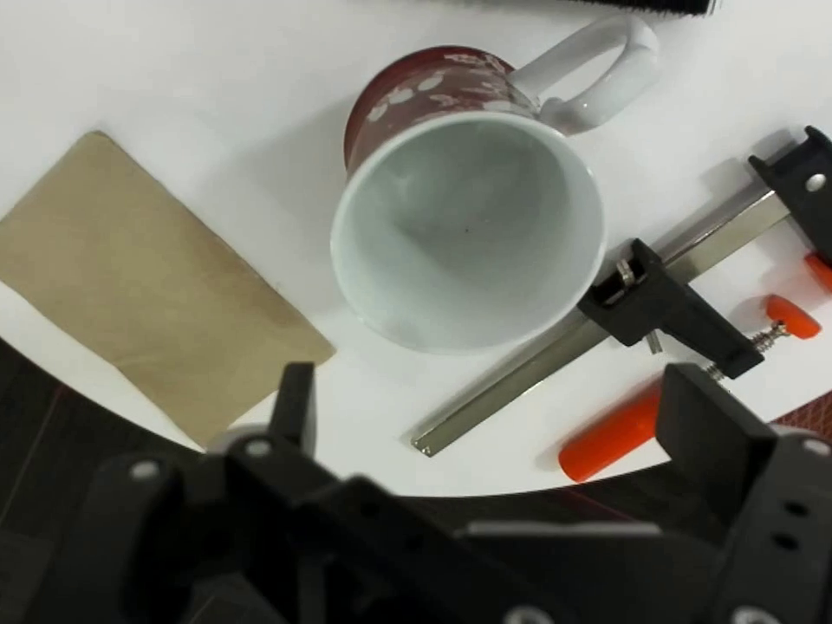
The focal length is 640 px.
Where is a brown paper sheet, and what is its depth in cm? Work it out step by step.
Position in the image: (100, 248)
Edges: (31, 189), (261, 399)
Size in the image = √((261 − 31)² + (399 − 189)²) = 311 px
True size ≈ 16.0 cm
Distance = focal length × true size / size in the image = 640 × 16.0 / 311 = 32.9 cm
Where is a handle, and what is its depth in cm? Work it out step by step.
Position in the image: (624, 430)
Edges: (605, 417), (628, 451)
Size in the image = √((628 − 605)² + (451 − 417)²) = 41 px
True size ≈ 2.3 cm
Distance = focal length × true size / size in the image = 640 × 2.3 / 41 = 35.9 cm
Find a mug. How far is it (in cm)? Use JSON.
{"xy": [470, 235], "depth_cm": 28.2}
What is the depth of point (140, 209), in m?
0.300
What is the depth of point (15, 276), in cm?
31.5
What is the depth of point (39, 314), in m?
0.328
